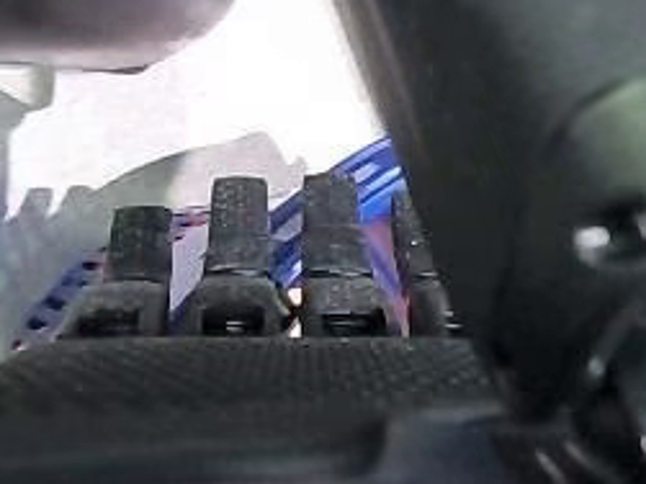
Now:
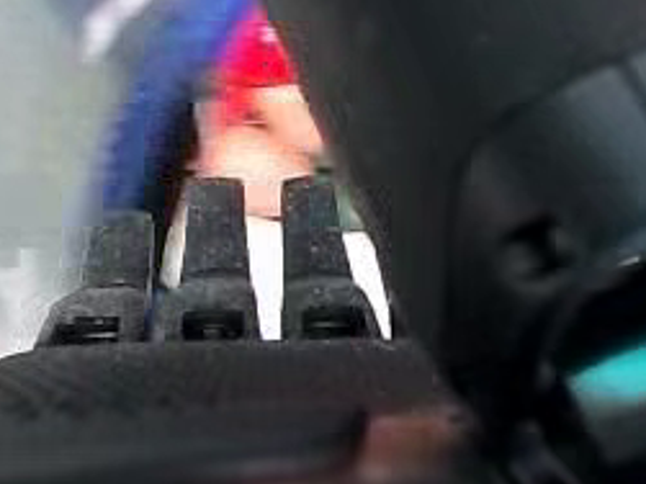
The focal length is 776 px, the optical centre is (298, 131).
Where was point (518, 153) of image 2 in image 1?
on the gripper
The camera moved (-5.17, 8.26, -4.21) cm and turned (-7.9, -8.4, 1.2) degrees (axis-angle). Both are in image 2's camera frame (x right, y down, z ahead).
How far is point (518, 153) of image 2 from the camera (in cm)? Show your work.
Match in image 1: it moves with the camera, so can't triangulate
Depth by eye ≈ 5.5 cm
